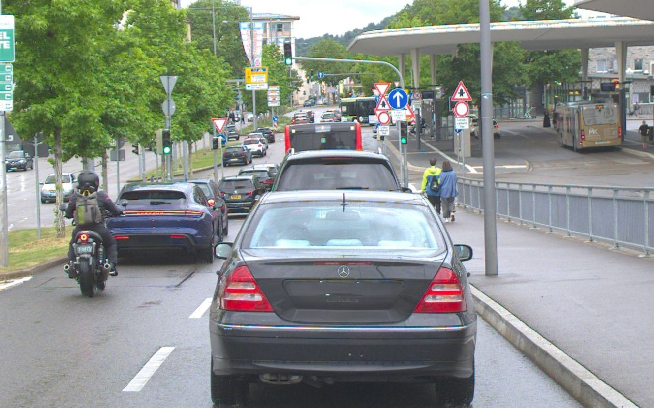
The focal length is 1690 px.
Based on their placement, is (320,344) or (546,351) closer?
(320,344)

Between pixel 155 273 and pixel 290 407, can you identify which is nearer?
pixel 290 407

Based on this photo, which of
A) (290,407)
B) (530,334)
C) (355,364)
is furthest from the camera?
(530,334)

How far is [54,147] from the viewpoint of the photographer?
39.8 m

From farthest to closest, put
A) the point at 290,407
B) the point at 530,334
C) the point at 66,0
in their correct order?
the point at 66,0
the point at 530,334
the point at 290,407

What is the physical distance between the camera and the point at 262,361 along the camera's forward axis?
32.3 feet

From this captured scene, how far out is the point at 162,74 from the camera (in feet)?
183

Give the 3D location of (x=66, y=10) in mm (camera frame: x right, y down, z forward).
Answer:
(-5554, -4103, 36020)

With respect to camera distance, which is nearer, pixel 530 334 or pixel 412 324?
pixel 412 324

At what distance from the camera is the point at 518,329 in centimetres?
1550

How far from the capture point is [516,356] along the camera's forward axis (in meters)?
14.0

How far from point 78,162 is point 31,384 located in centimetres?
2616

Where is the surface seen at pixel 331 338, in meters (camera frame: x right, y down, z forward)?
(0.03, 0.78, 9.81)

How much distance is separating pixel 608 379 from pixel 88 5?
26432mm

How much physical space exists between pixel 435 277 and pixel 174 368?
13.1ft

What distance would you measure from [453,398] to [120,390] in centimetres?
243

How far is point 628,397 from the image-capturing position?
34.1ft

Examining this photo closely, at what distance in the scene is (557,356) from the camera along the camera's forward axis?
41.7 feet

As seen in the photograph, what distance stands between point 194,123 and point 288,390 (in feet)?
183

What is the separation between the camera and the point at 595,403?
1066cm

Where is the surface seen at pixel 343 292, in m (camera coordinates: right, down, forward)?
(0.10, 0.52, 9.85)

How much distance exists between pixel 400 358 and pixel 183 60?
57.0 metres

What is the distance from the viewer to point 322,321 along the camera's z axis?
9.91 metres
